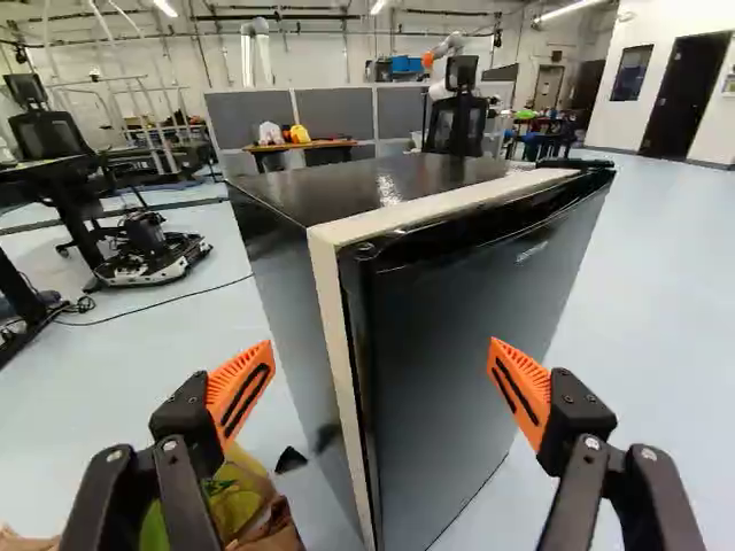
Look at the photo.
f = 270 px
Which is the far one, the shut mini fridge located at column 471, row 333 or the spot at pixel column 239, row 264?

The spot at pixel column 239, row 264

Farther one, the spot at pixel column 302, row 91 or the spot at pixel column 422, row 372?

The spot at pixel column 302, row 91

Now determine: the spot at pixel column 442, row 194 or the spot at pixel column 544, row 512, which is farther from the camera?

The spot at pixel column 544, row 512

